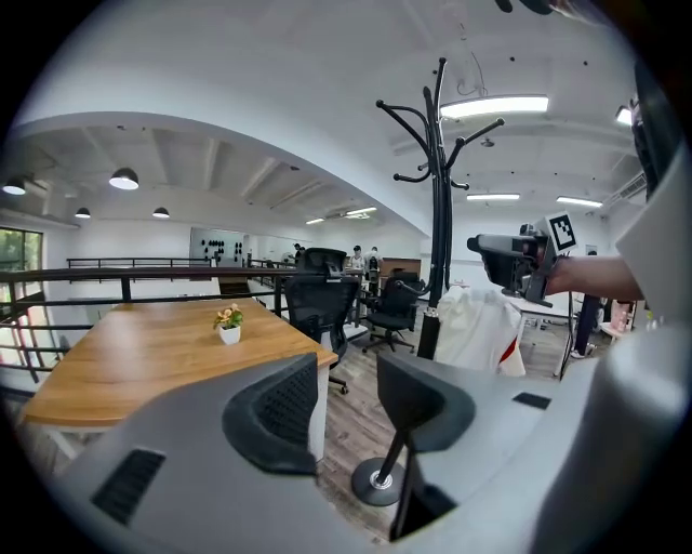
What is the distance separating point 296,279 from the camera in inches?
34.02

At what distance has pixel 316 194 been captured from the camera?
4997 millimetres

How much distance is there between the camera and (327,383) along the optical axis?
1.871 feet

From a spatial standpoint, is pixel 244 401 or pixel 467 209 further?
pixel 467 209

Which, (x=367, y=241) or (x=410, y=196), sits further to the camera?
(x=367, y=241)

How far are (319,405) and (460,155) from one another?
13.690 feet

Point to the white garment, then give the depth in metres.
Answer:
[481, 330], 0.281 metres

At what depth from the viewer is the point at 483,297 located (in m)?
0.299

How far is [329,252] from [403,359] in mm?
918

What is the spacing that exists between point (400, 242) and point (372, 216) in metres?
1.322

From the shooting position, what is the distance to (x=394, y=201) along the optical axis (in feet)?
9.486

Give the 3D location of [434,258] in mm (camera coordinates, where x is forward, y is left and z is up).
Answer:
(389, -229, 46)

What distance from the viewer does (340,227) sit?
19.526 ft

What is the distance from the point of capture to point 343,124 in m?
1.782

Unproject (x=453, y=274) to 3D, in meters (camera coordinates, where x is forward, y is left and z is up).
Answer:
(4.332, -3.222, 0.051)

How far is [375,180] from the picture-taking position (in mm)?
2406

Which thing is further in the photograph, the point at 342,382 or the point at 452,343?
the point at 342,382

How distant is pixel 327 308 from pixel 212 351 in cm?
67.7
